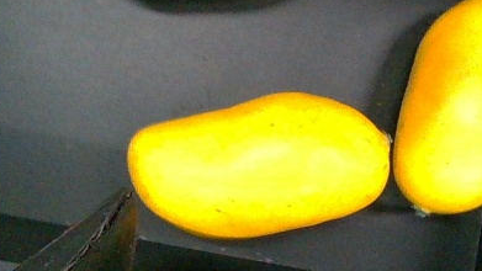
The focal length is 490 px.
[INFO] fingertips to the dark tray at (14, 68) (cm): 21.0
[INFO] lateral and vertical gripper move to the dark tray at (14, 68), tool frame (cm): left by 15.0, down by 3.9
